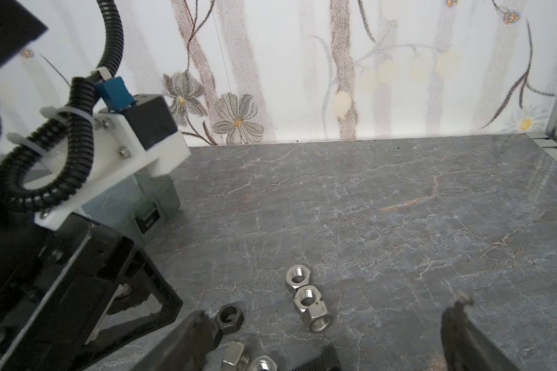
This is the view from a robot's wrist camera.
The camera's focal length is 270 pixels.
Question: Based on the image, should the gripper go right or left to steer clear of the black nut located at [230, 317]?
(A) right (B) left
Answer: A

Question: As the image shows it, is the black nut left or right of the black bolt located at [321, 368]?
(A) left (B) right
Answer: A

